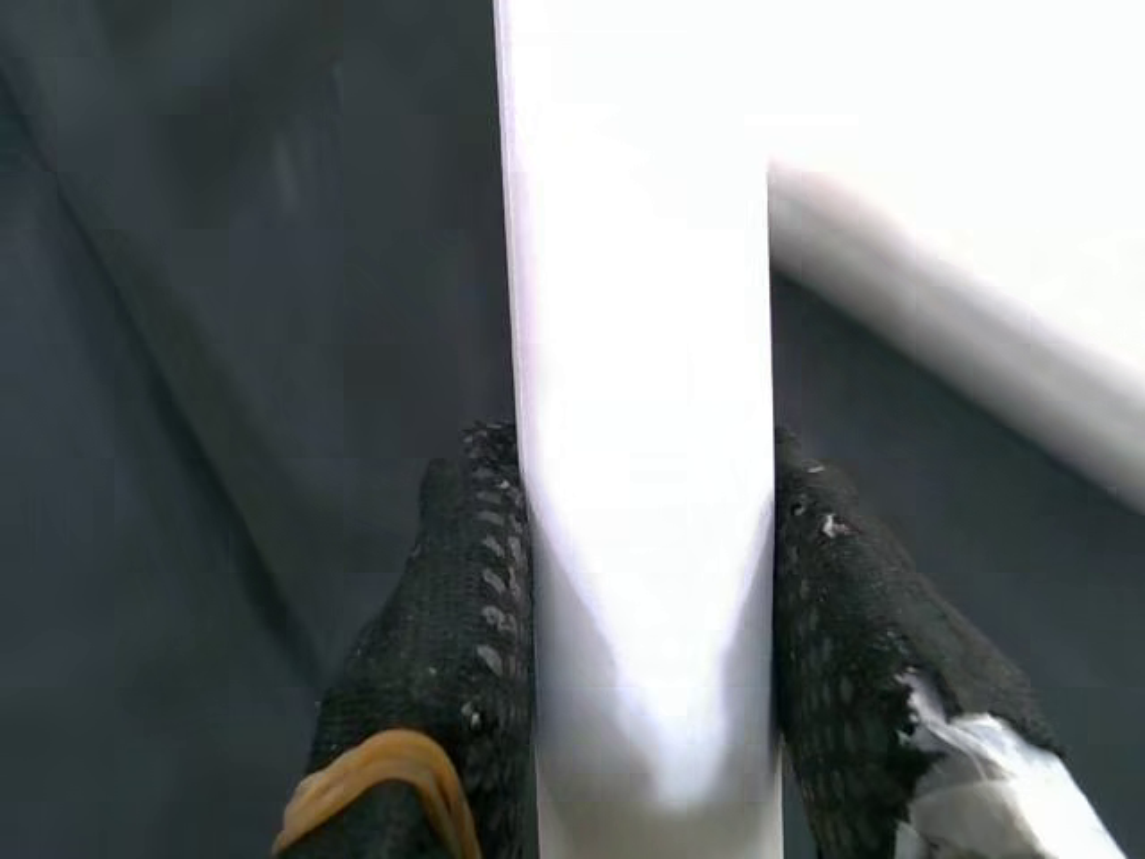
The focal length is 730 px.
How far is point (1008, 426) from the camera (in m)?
0.201
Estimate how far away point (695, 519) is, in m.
0.073
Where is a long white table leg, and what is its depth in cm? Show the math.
Pixel: (634, 142)
Opposite edges: (519, 431), (771, 426)
Span in pixels = √((771 - 519)² + (431 - 426)²) = 252 px
Real span ≈ 2.7 cm
Depth = focal length × real span / span in pixels = 730 × 2.7 / 252 = 7.8 cm
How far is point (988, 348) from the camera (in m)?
0.210
